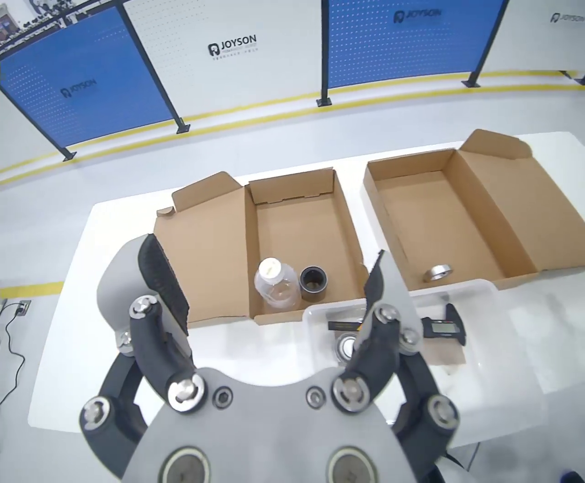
**Question:** Check whether the distance from the camera to the surface at column 277, row 330 exceeds 11 inches. Return JSON.
**Answer:** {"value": true}

**Question:** How far off is the surface at column 511, row 263 from whoever took this picture in inches? Return JSON.
**Answer:** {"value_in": 15.3}

**Question:** What's the range from the camera to the surface at column 115, row 178 in inches? Return JSON.
**Answer:** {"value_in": 79.9}

**Question:** Give the 3D distance separating the surface at column 408, row 313 and the surface at column 115, row 178. Measure in inches. Return JSON.
**Answer:** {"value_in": 102.3}

**Question:** What distance is the surface at column 137, row 259 from the camera at in inches? Return JSON.
**Answer:** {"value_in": 3.6}

**Question:** In this picture, how far from the camera is the surface at column 207, row 162 in inches? Return JSON.
**Answer:** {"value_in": 77.0}

**Question:** How far does the camera sit from the surface at column 408, row 313 in inches? Return JSON.
**Answer:** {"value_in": 3.5}

**Question:** Say the depth of the surface at column 184, row 280. Measure in inches. Return JSON.
**Answer:** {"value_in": 18.5}

